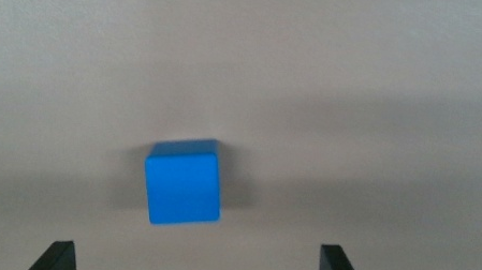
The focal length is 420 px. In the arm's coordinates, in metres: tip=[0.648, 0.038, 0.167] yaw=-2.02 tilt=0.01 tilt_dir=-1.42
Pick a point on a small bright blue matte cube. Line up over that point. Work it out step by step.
Small bright blue matte cube: pixel (181, 168)
Spot straight below the gripper: (210, 170)
Offset right in the picture ≈ -0.020 m
Offset up in the picture ≈ 0.002 m
Picture right, in the arm's axes = (cos(yaw), sin(yaw)) = (cos(-2.02), sin(-2.02)) = (-0.434, -0.901)
Picture up, in the arm's axes = (-sin(yaw), cos(yaw)) = (0.901, -0.434)
Move = offset right · picture right + offset up · picture up = -0.020 · (-0.434, -0.901) + 0.002 · (0.901, -0.434) = (0.010, 0.017) m
New position = tip + move = (0.648, 0.038) + (0.010, 0.017) = (0.658, 0.055) m
Distance to move = √(0.010² + 0.017²) = 0.01972 m
Lined up before moving (within 0.02 m)? 0.01972 < 0.02, so yes
